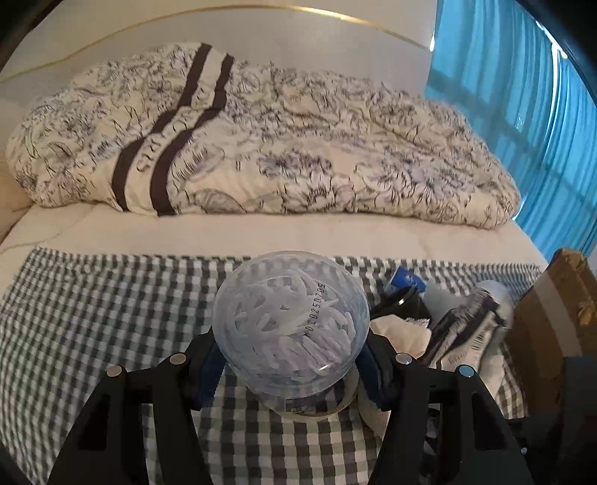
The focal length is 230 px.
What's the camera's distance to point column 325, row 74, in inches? ~22.1 in
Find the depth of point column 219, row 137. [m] ~0.385 m
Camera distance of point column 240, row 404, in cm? ~15.4 cm
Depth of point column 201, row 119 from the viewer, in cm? ~43.6 cm
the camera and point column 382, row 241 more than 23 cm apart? Yep
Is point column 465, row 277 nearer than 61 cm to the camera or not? Yep
